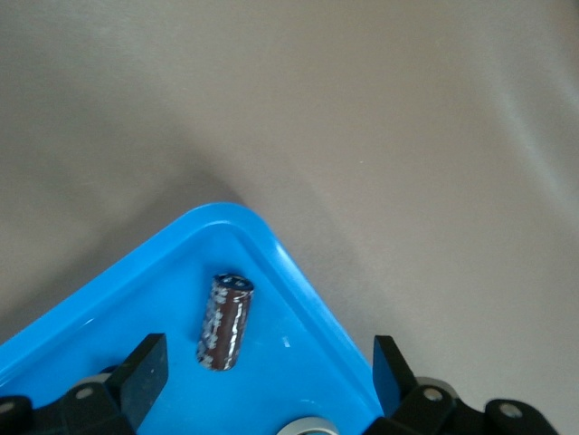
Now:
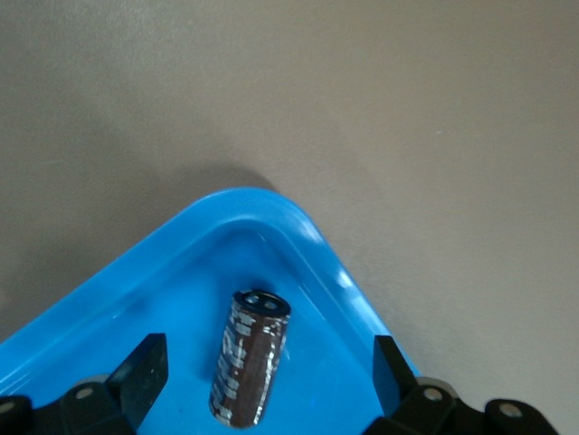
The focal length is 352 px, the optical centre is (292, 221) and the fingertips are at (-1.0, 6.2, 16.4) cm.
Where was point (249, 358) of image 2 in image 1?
[225, 320]
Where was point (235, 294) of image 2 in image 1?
[215, 276]
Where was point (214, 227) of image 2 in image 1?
[199, 229]
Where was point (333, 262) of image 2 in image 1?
[289, 261]
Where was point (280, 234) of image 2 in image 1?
[248, 236]
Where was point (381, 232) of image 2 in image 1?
[322, 234]
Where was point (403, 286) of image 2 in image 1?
[340, 274]
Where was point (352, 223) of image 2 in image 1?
[300, 226]
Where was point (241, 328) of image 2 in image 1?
[218, 298]
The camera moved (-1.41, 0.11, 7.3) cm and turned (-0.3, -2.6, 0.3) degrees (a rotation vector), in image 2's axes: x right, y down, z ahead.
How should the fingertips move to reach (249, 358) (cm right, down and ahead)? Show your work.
Match in image 1: (225, 320)
Lens distortion: small
With the camera's turn undone = (225, 320) rotated by (0.3, 2.6, -0.3) degrees = (242, 318)
Shift in y = 318 - 358 = -40 px
Pixels from centre = 318 - 221 = 97 px
Depth = (focal length * move down - pixels from centre * move ahead) / shift = (352 * 0.11 - 97 * 7.3) / (-40) = (38.72 - 708.1) / (-40) = -669.38 / (-40) = 16.7 cm
Right of the camera = (x - centre x) * depth / focal length = (249 - 292) * 16.7 / 352 = -2.0 cm
Down from the camera = (y - centre y) * depth / focal length = (358 - 221) * 16.7 / 352 = 6.5 cm
Offset = (right, down, depth) - fingertips = (-2.0, 6.5, 16.7) - (-1.0, 6.2, 16.4) = (-1.0, 0.3, 0.3) cm
If I closed now, would that point be between the fingertips? yes
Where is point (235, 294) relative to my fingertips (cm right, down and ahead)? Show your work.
Match in image 1: (215, 276)
Lens distortion: small
With the camera's turn undone = (215, 276) rotated by (0.3, 2.6, -0.3) degrees = (232, 274)
Shift in y = 274 - 294 = -20 px
Pixels from centre = 274 - 221 = 53 px
Depth = (focal length * move down - pixels from centre * move ahead) / shift = (352 * 0.11 - 53 * 7.3) / (-20) = (38.72 - 386.9) / (-20) = -348.18 / (-20) = 17.4 cm
Right of the camera = (x - centre x) * depth / focal length = (235 - 292) * 17.4 / 352 = -2.8 cm
Down from the camera = (y - centre y) * depth / focal length = (294 - 221) * 17.4 / 352 = 3.6 cm
Offset = (right, down, depth) - fingertips = (-2.8, 3.6, 17.4) - (-1.0, 6.2, 16.4) = (-1.8, -2.6, 1.0) cm
If I closed now, would that point be between the fingertips? no
